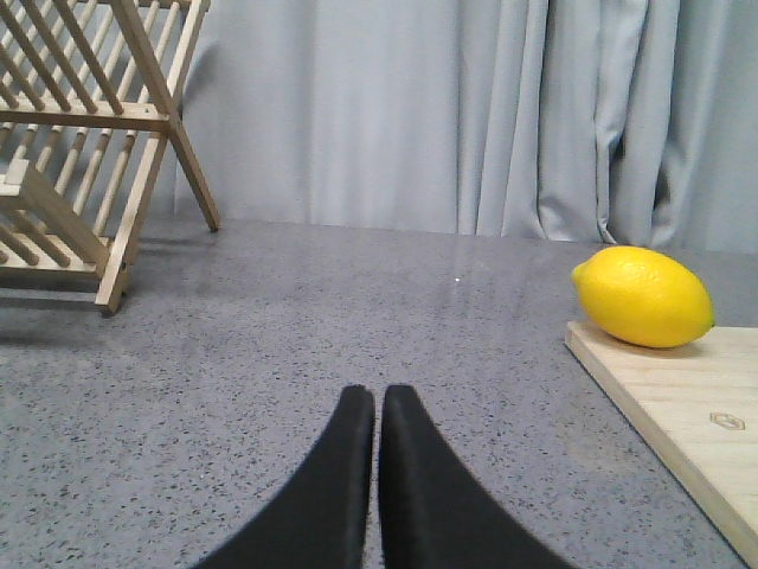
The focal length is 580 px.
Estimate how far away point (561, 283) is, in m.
0.593
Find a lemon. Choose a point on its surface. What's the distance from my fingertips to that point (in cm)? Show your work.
Where the fingertips would meet: pixel (377, 426), depth ≈ 11.6 cm
Lemon: pixel (641, 295), depth ≈ 37.6 cm
Forward = object depth − fingertip depth = 37.6 − 11.6 = 26.0 cm
Right of the fingertips ≈ 16.8 cm
Down from the fingertips ≈ -1.1 cm
Distance = √(forward² + right² + down²) = √(26.0² + 16.8² + (-1.1)²) = 31.0 cm
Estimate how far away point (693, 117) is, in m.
0.723
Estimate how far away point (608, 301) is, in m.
0.386
